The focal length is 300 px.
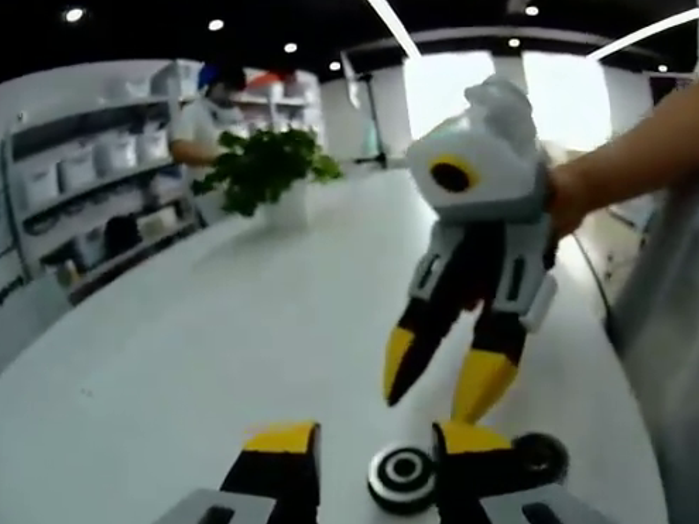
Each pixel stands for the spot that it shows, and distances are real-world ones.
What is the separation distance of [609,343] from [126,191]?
2.92 metres

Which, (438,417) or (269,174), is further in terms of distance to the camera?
(269,174)

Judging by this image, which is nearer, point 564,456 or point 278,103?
point 564,456

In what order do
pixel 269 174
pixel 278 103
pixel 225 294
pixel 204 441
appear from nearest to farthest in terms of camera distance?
1. pixel 204 441
2. pixel 225 294
3. pixel 269 174
4. pixel 278 103

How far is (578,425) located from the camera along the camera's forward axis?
0.13 meters

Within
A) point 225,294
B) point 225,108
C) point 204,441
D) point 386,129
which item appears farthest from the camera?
point 386,129

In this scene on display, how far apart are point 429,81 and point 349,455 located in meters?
5.21

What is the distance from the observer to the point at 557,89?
334.7 centimetres

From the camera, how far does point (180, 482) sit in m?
0.15

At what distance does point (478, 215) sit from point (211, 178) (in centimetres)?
72.3

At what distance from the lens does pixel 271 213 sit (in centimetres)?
77.8

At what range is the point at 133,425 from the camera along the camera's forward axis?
0.21m

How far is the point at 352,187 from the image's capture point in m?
1.34

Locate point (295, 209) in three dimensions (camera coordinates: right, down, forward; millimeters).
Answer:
(-141, -137, 772)

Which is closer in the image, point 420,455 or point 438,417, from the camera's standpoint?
point 420,455

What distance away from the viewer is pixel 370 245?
551mm

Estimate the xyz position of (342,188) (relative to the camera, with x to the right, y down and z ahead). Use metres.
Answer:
(-0.035, -0.339, 1.362)

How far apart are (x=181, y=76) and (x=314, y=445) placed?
2.90m

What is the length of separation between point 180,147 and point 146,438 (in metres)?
1.32

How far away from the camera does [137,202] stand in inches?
84.33

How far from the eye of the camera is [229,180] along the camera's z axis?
0.73 m

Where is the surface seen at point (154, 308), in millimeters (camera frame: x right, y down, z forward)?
(-369, 80, 477)

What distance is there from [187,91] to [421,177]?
9.342 feet
